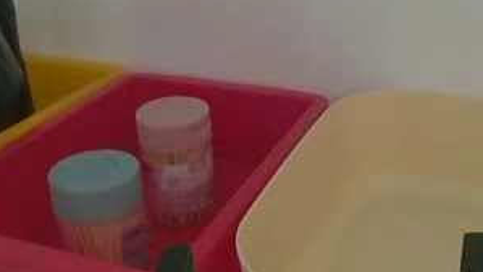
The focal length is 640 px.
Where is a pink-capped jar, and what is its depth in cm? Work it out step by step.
Position in the image: (172, 123)
Endpoints: (171, 98), (183, 224)
Span in the image = √((183 - 171)² + (224 - 98)²) = 127 px
True span ≈ 8.5 cm
Distance = focal length · true span / span in the image = 640 · 8.5 / 127 = 42.8 cm
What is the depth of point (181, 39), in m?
0.519
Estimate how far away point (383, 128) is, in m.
0.473
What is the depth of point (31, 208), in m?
0.418
